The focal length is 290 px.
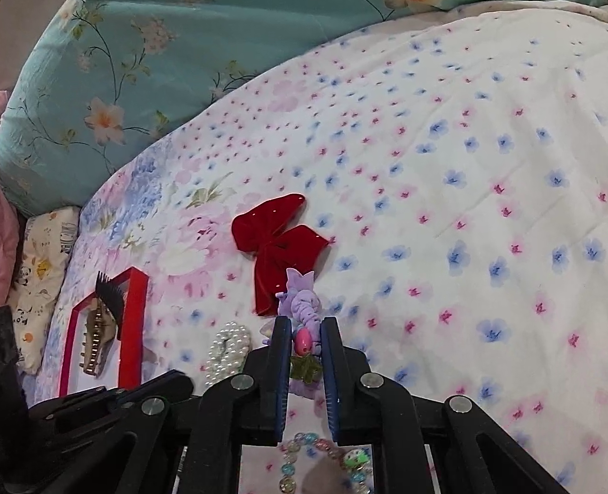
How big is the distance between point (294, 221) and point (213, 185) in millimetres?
169

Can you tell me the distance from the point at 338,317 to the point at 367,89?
270mm

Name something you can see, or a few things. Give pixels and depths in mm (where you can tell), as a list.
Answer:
- teal floral quilt (248, 18): 327 mm
- pastel bead bracelet (324, 479)

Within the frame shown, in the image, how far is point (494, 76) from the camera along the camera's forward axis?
0.211 m

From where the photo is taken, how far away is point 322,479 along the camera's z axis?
13.2cm

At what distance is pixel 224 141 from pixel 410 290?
35.3 centimetres

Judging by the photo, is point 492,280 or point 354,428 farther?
point 492,280

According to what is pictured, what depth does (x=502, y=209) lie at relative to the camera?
155 mm

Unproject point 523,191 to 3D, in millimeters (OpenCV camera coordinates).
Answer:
(145, -37, 150)

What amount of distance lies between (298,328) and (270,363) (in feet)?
0.137

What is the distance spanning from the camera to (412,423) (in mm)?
57

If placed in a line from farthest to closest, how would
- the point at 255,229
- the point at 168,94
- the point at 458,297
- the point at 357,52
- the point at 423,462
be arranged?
the point at 168,94 → the point at 357,52 → the point at 255,229 → the point at 458,297 → the point at 423,462

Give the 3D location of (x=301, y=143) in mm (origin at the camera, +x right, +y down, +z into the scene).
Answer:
(-3, -119, 323)

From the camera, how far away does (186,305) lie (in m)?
0.280

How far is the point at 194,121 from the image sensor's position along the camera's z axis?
42.6 cm

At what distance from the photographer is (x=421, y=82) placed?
0.263 m

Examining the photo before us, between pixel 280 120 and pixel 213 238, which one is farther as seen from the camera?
pixel 280 120

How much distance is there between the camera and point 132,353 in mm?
267
